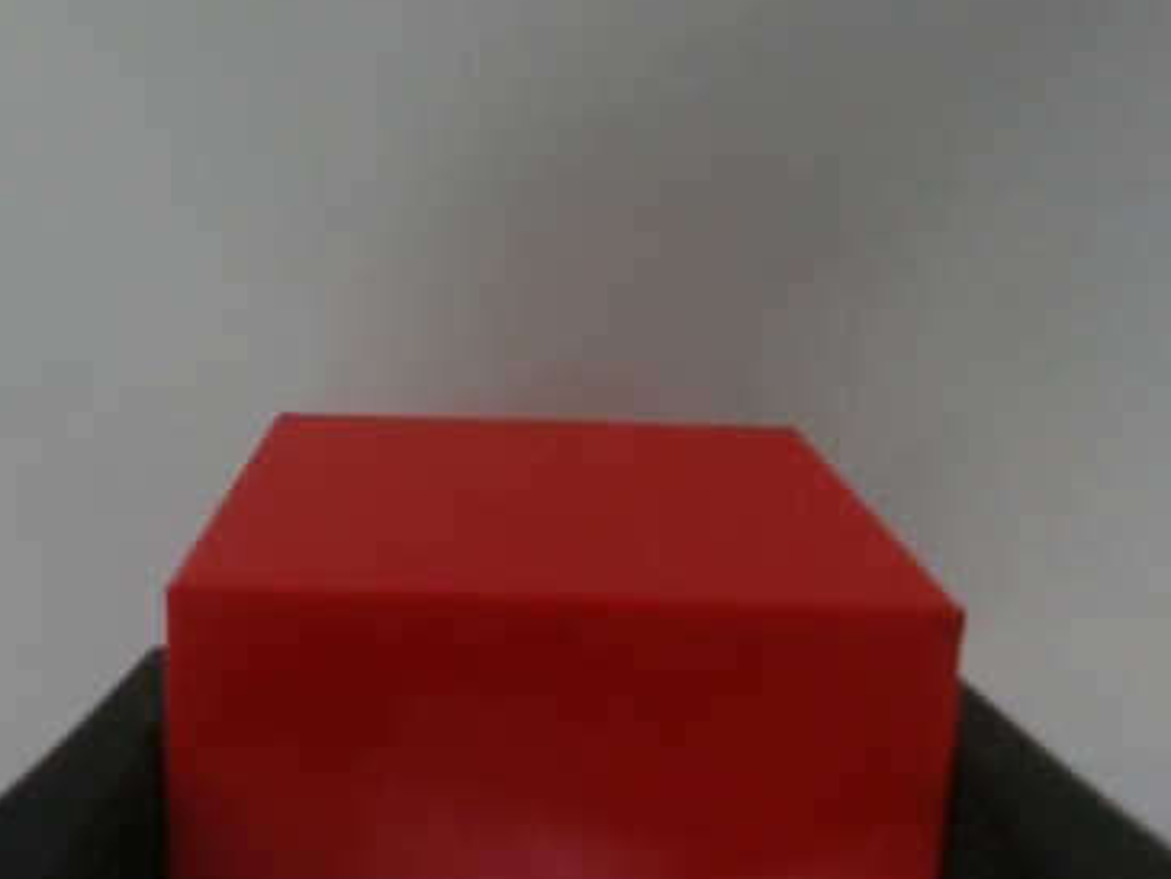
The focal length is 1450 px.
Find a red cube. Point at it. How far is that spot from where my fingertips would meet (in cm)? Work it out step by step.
Where the fingertips would meet: at (522, 774), depth ≈ 11.9 cm
Red cube: at (564, 645), depth ≈ 9.0 cm
Ahead = object depth − fingertip depth = 9.0 − 11.9 = -2.9 cm
Right of the fingertips ≈ 0.1 cm
Down from the fingertips ≈ -1.6 cm
Total distance = √(ahead² + right² + down²) = √((-2.9)² + 0.1² + (-1.6)²) = 3.3 cm
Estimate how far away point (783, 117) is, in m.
0.151
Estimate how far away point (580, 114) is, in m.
0.151
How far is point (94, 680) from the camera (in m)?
0.162
